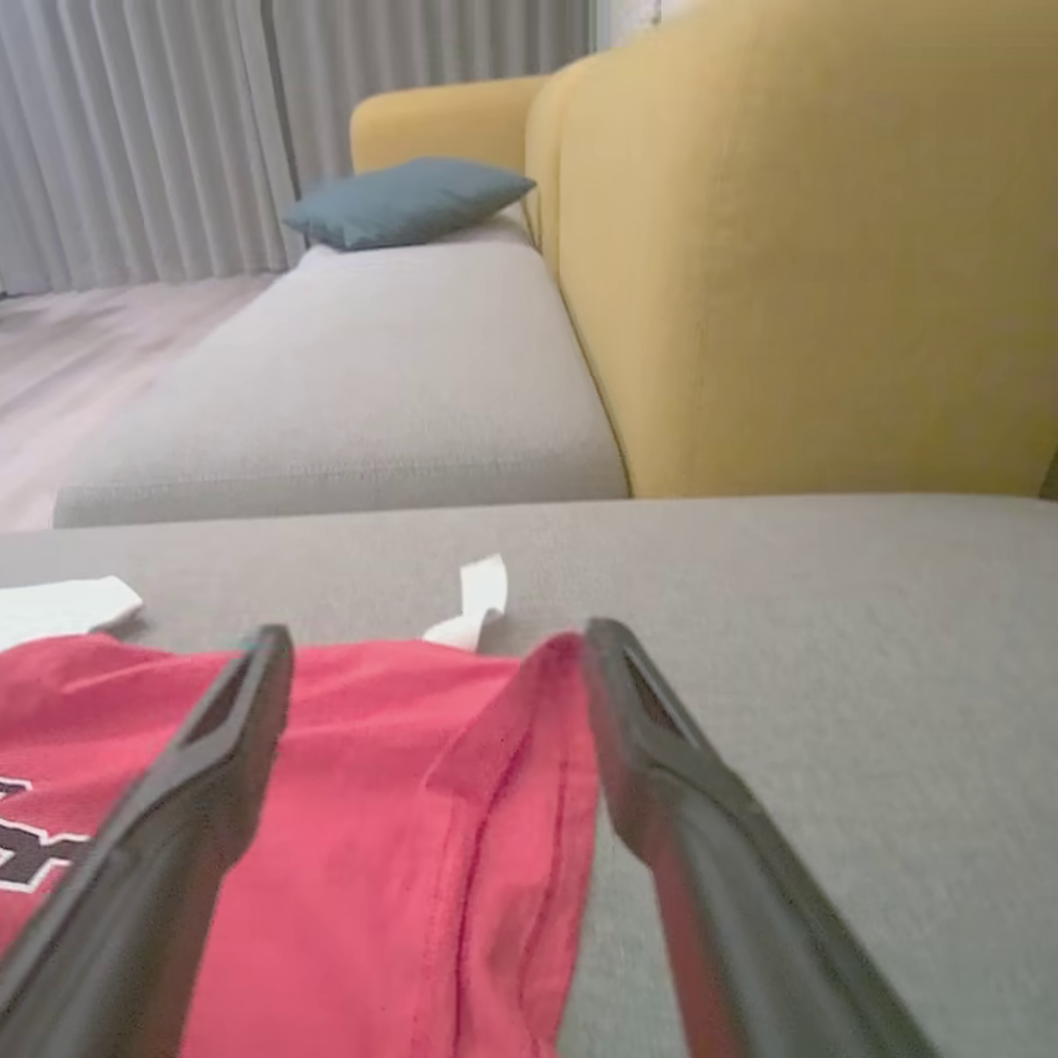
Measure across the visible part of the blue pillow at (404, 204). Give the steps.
Real size ~ 52.6 cm
Edges: (302, 233), (516, 174)
Size in the image = sqrt((516 - 302)**2 + (233 - 174)**2) = 222 px
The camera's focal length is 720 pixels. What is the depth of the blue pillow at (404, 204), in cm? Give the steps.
Depth = focal length * real size / size in the image = 720 * 52.6 / 222 = 170.6 cm
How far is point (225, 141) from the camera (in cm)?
337.0
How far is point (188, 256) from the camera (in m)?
3.662
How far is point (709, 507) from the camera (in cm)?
46.0
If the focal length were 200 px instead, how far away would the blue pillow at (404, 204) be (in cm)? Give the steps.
Depth = focal length * real size / size in the image = 200 * 52.6 / 222 = 47.4 cm
